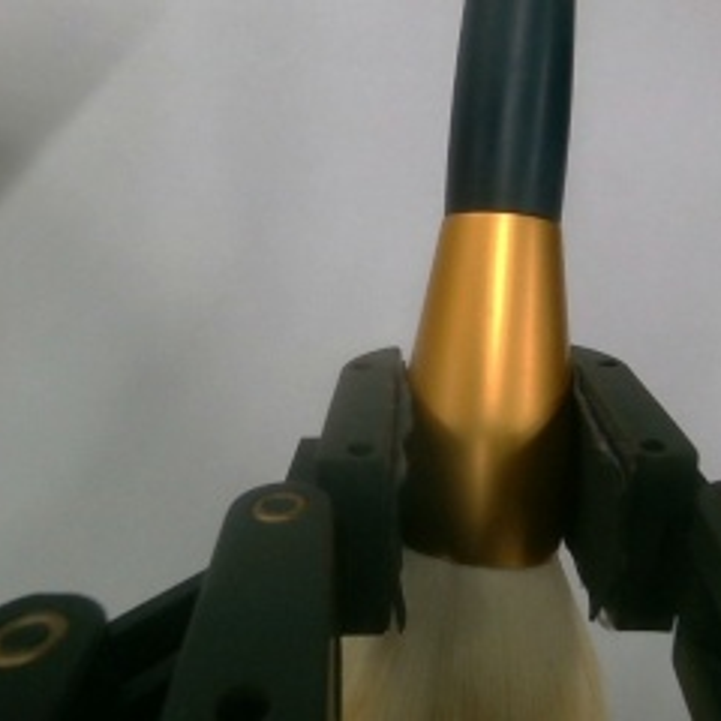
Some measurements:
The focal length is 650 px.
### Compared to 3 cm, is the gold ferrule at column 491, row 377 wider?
no

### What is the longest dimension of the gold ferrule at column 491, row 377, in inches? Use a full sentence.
The length of the gold ferrule at column 491, row 377 is about 1.5 in.

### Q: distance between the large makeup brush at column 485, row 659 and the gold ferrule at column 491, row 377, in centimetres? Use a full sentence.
The straight-line distance between the large makeup brush at column 485, row 659 and the gold ferrule at column 491, row 377 is 3.0 cm.

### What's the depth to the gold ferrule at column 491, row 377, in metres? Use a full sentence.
Seen from the camera, the gold ferrule at column 491, row 377 lies at a depth of 0.075 m.

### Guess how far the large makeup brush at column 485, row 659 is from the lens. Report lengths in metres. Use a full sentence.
In this image, the depth of the large makeup brush at column 485, row 659 is roughly 0.068 m.

